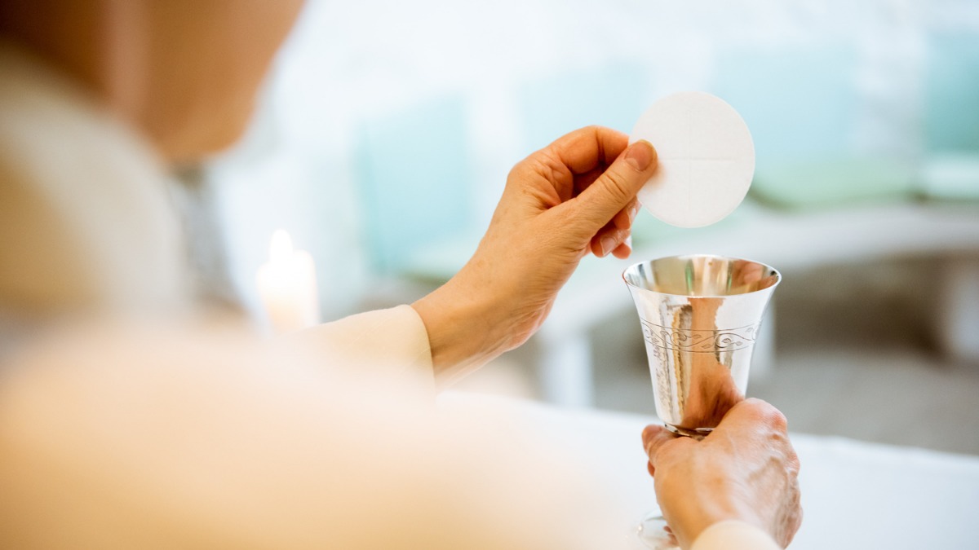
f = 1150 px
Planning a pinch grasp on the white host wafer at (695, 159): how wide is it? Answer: ~7.4 centimetres
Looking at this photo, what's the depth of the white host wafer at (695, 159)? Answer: ~63.3 centimetres
